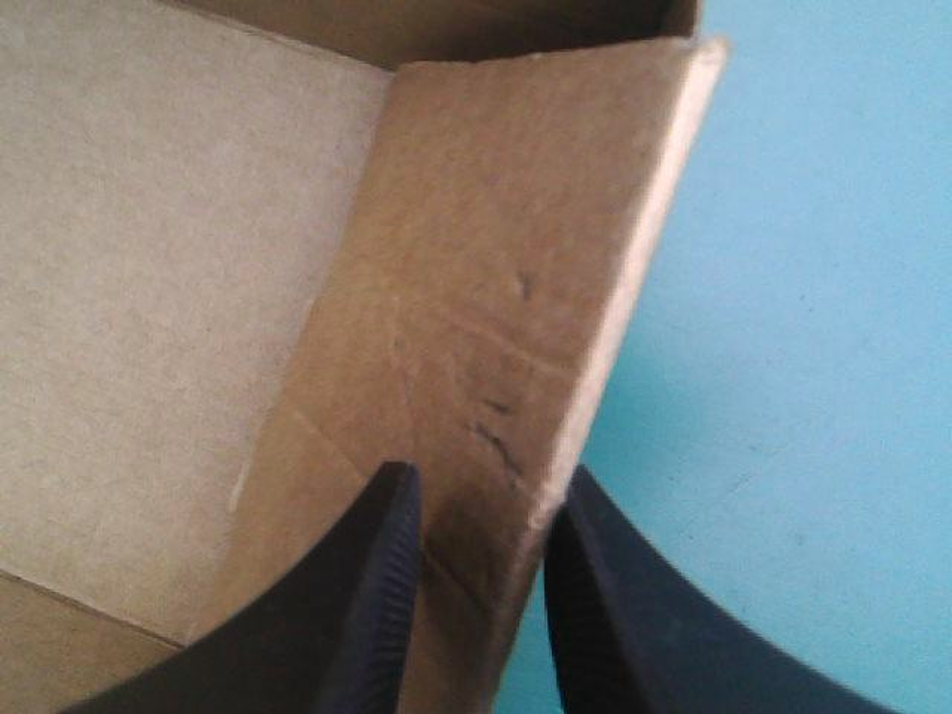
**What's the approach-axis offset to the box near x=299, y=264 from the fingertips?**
Roughly 0.096 metres ahead of the tips.

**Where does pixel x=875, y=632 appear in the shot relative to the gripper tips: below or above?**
In the shot, pixel x=875, y=632 is below the gripper tips.

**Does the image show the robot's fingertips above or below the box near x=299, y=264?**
In the image, the robot's fingertips are below the box near x=299, y=264.

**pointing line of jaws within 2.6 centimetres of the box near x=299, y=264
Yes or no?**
no

